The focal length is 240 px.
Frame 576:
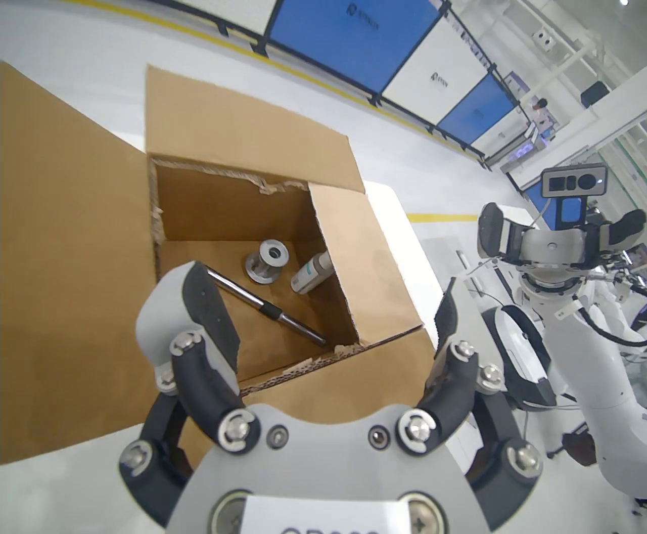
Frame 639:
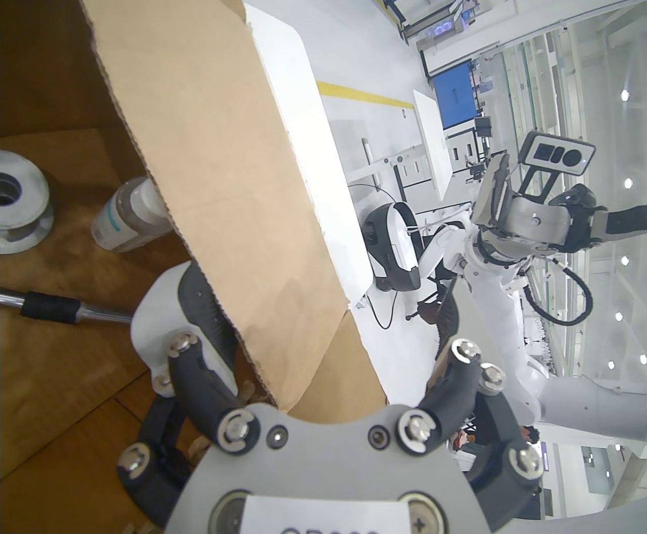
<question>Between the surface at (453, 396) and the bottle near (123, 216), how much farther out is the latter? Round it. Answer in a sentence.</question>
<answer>The depth of the bottle near (123, 216) minus the depth of the surface at (453, 396) comes out to 8 cm.</answer>
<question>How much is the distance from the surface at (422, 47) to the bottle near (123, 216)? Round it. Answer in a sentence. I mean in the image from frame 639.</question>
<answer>The actual distance between the surface at (422, 47) and the bottle near (123, 216) is close to 643 cm.</answer>
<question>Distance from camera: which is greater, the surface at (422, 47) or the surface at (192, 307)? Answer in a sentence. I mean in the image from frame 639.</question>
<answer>Seen from the camera, of the surface at (422, 47) and the surface at (192, 307) the further one is the surface at (422, 47).</answer>
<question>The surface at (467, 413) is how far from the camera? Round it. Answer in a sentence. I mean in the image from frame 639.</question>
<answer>The surface at (467, 413) sits 7 cm from the camera.</answer>
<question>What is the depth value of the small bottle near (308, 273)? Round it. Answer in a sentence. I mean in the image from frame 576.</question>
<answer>The z-distance from the camera to the small bottle near (308, 273) is 39 cm.</answer>
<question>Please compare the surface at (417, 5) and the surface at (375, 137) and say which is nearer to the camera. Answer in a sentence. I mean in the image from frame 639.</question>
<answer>Measured from the camera, the closer of the surface at (417, 5) and the surface at (375, 137) is the surface at (375, 137).</answer>
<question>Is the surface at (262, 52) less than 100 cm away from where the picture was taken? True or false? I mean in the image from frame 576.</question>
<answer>False.</answer>
